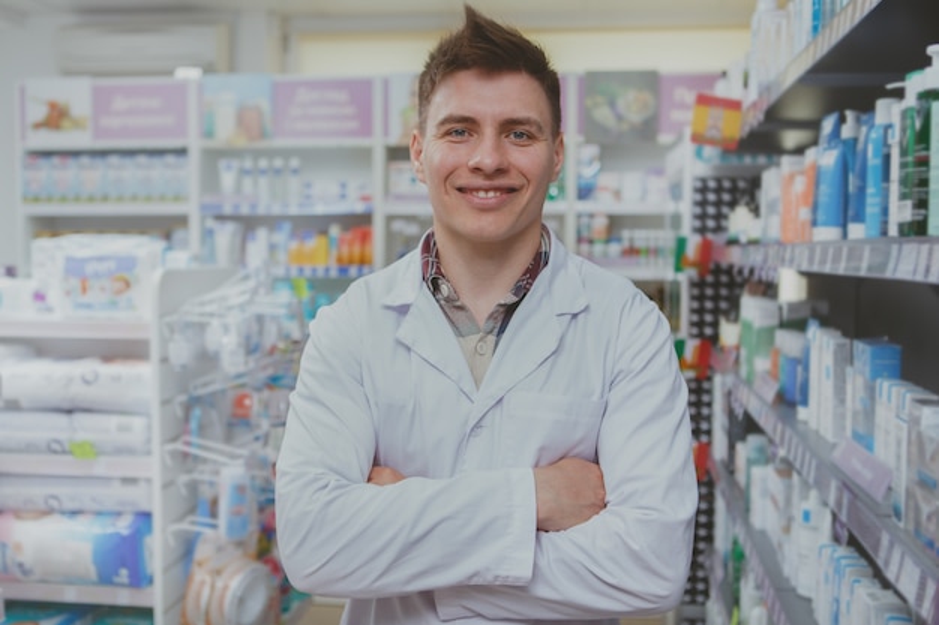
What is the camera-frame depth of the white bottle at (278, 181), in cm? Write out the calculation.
Edges: (277, 156), (278, 206)
Physical size across the view ≈ 34.6 cm
Apparent size = √((278 - 277)² + (206 - 156)²) = 50 px
Focal length ≈ 920 px
Depth = focal length · physical size / apparent size = 920 · 34.6 / 50 = 636.6 cm
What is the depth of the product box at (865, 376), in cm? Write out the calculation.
Edges: (873, 339), (871, 451)
Physical size across the view ≈ 23.0 cm
Apparent size = √((873 - 871)² + (451 - 339)²) = 112 px
Depth = focal length · physical size / apparent size = 920 · 23.0 / 112 = 188.9 cm
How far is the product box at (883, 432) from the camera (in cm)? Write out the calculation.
Edges: (899, 379), (874, 455)
Physical size across the view ≈ 14.9 cm
Apparent size = √((899 - 874)² + (455 - 379)²) = 80 px
Depth = focal length · physical size / apparent size = 920 · 14.9 / 80 = 171.3 cm
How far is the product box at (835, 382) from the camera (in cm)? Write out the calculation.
Edges: (837, 336), (830, 442)
Physical size across the view ≈ 24.7 cm
Apparent size = √((837 - 830)² + (442 - 336)²) = 106 px
Depth = focal length · physical size / apparent size = 920 · 24.7 / 106 = 214.4 cm
